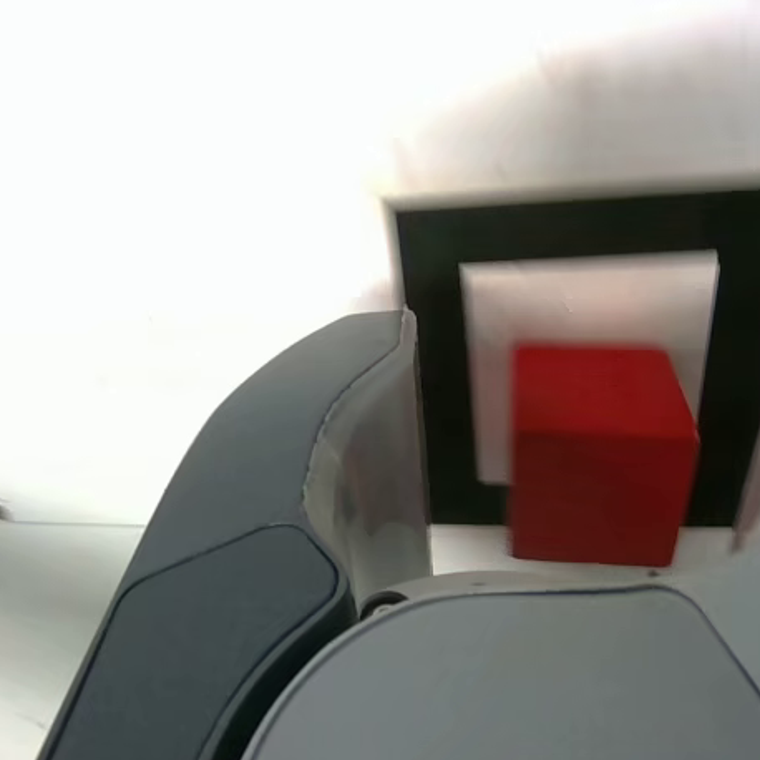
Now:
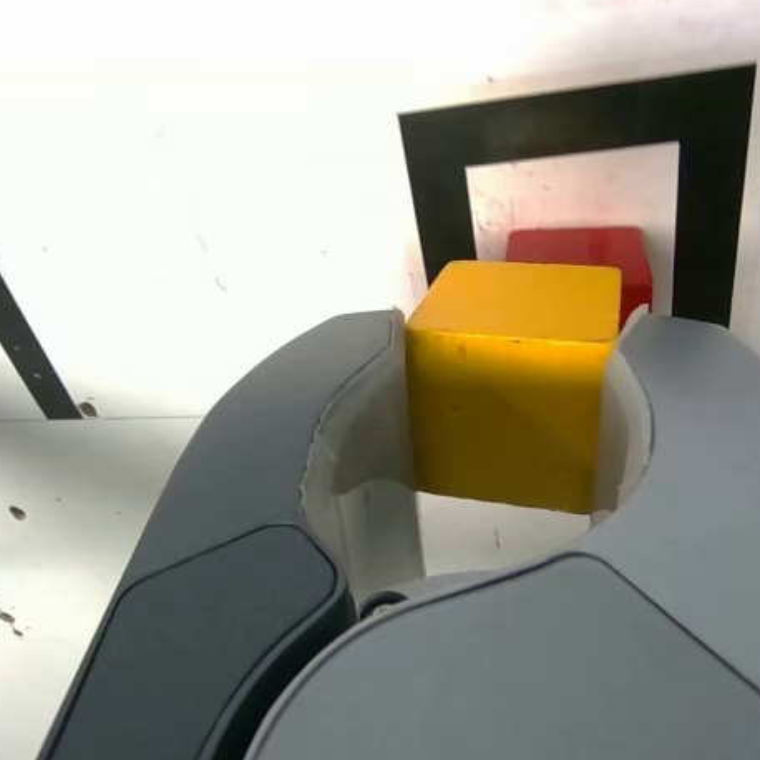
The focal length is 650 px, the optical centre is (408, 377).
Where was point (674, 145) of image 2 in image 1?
[712, 254]
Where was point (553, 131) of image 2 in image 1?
[570, 232]
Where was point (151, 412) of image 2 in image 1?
[73, 517]
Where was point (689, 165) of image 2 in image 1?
[728, 278]
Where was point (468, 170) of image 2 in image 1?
[463, 267]
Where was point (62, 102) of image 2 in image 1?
out of view
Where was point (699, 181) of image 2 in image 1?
[738, 297]
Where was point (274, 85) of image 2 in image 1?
[235, 158]
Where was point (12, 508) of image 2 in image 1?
out of view
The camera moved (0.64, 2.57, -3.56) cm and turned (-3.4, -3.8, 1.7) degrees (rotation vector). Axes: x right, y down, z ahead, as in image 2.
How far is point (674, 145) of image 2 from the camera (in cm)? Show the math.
In image 1: (712, 254)
Lens distortion: small
With the camera's turn undone = (712, 254) rotated by (3.4, 3.8, -1.7) degrees = (766, 198)
Disparity in x = 766 - 674 = 92 px
Pixels from centre = 766 - 408 = 358 px
Depth = (focal length × move right - pixels from centre × move ahead) / disparity = (650 × 0.64 - 358 × (-3.56)) / 92 = (416 - (-1274.48)) / 92 = 1690.48 / 92 = 18.4 cm
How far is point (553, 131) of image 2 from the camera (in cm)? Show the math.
In image 1: (570, 232)
Lens distortion: small
With the camera's turn undone = (570, 232) rotated by (3.4, 3.8, -1.7) degrees = (614, 182)
Disparity in x = 614 - 553 = 61 px
Pixels from centre = 614 - 408 = 206 px
Depth = (focal length × move right - pixels from centre × move ahead) / disparity = (650 × 0.64 - 206 × (-3.56)) / 61 = (416 - (-733.36)) / 61 = 1149.36 / 61 = 18.8 cm
